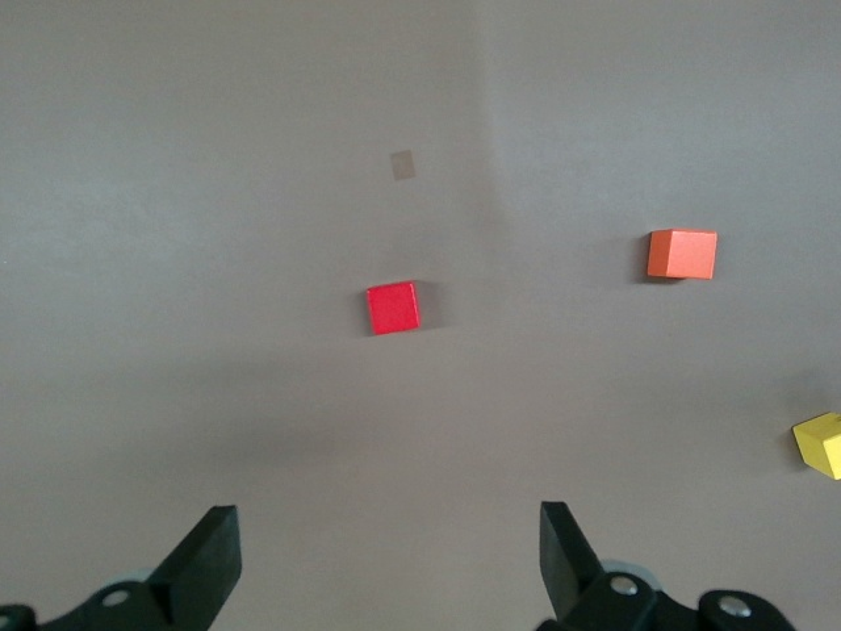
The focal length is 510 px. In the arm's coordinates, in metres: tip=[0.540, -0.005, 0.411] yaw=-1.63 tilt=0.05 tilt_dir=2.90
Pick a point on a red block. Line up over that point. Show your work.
Red block: at (392, 303)
Going straight down, the gripper lands at: (419, 325)
Error right in the image ≈ -0.027 m
Error up in the image ≈ 0.030 m
Image right, in the arm's axes = (cos(yaw), sin(yaw)) = (cos(-1.63), sin(-1.63)) = (-0.059, -0.998)
Image up, in the arm's axes = (-sin(yaw), cos(yaw)) = (0.998, -0.059)
Move = error right · image right + error up · image up = -0.027 · (-0.059, -0.998) + 0.030 · (0.998, -0.059) = (0.032, 0.025) m
New position = tip + move = (0.540, -0.005) + (0.032, 0.025) = (0.572, 0.020) m
Distance to move = √(0.032² + 0.025²) = 0.041 m
Lined up already (within 0.02 m)? 0.041 ≥ 0.02, so no
